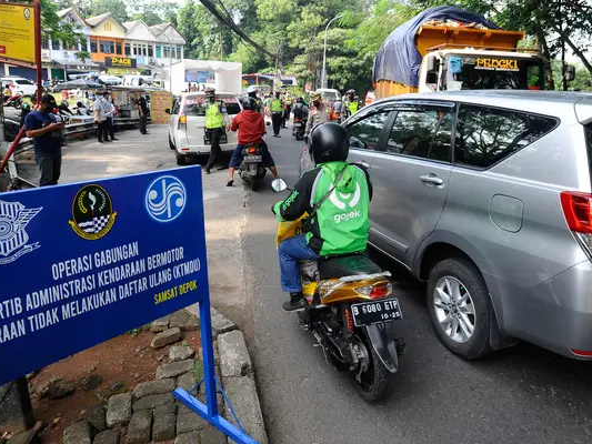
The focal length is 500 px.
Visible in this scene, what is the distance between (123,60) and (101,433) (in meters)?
63.7

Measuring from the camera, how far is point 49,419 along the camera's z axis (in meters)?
2.84

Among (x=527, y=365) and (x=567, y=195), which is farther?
(x=527, y=365)

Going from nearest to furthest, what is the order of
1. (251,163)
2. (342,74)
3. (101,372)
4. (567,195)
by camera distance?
(567,195) < (101,372) < (251,163) < (342,74)

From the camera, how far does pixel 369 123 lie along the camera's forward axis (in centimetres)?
472

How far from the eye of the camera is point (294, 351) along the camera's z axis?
3.58 meters

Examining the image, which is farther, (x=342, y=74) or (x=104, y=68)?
(x=104, y=68)

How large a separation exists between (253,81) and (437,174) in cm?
4966

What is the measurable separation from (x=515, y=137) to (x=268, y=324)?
2291 mm

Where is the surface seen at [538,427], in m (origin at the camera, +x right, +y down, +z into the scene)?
(1.34, 1.14, 2.68)

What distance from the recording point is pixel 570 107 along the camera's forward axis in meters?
2.67

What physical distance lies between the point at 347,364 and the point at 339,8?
49.4m

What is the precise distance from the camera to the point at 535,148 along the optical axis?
2740mm

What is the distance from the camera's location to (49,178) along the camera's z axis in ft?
25.3

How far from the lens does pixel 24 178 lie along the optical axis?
9.93 m

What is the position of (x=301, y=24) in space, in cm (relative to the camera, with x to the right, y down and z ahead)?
(56, -1822, 4617)

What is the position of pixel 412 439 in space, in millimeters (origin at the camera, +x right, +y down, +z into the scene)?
(625, 1160, 2635)

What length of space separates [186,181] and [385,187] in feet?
7.32

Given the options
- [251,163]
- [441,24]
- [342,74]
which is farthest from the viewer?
[342,74]

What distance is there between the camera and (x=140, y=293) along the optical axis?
2200 mm

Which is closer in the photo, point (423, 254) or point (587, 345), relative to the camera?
point (587, 345)

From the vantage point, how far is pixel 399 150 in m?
4.12

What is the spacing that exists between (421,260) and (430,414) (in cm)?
122
